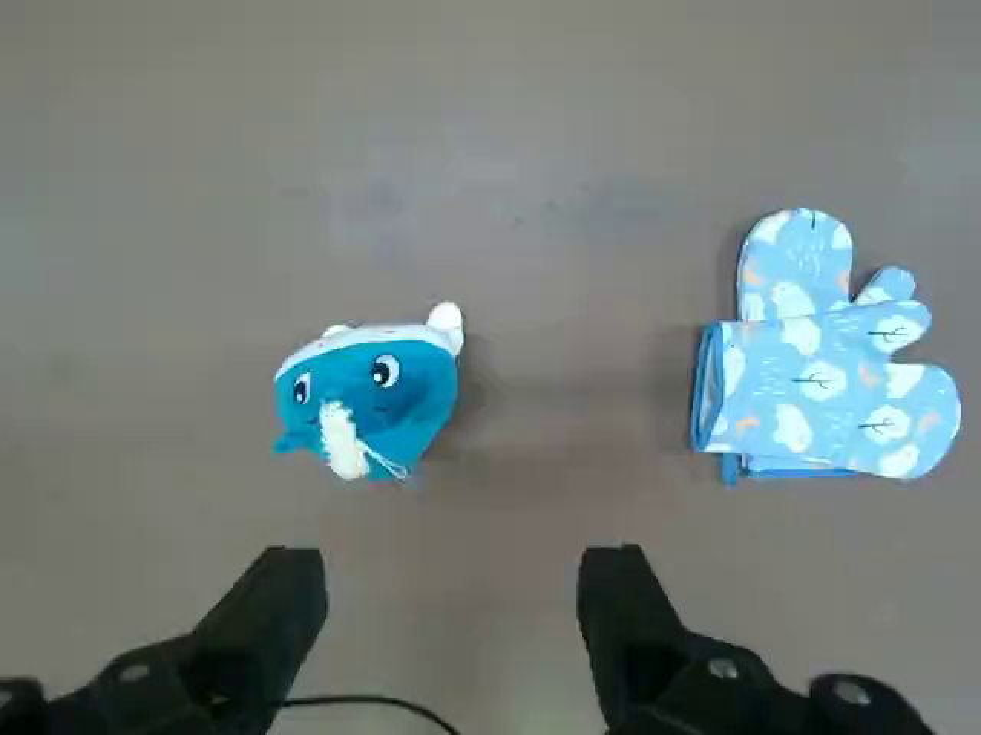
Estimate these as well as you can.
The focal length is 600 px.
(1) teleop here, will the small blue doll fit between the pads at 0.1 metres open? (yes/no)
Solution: No.
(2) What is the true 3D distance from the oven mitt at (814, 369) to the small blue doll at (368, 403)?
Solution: 0.41 metres.
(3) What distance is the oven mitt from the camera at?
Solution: 0.55 metres.
